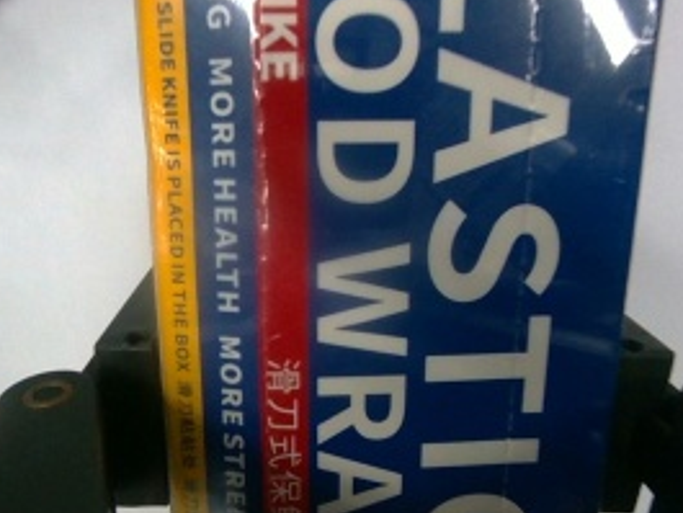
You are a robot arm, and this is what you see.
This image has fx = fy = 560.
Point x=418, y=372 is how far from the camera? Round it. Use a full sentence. Measured from the camera, point x=418, y=372 is 6cm away.
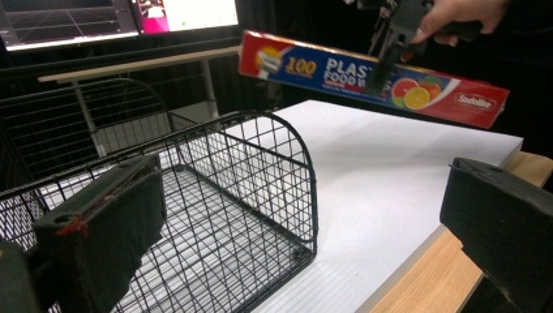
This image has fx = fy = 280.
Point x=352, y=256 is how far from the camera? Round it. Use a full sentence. Measured from the camera, point x=352, y=256 is 28cm away.
